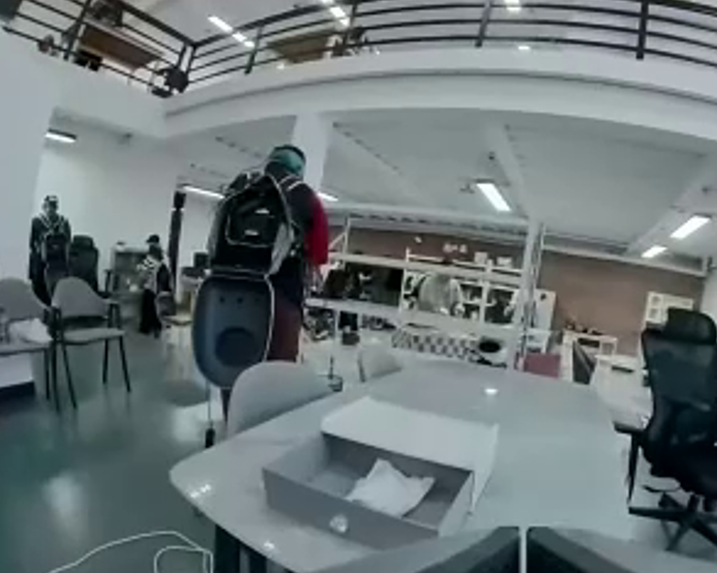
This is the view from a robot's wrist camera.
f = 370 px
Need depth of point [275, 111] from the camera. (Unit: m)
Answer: Its depth is about 3.53 m.
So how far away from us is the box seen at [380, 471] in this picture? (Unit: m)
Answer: It's roughly 0.48 m from the lens.
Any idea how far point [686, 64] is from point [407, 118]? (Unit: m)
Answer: My estimate is 2.23 m.
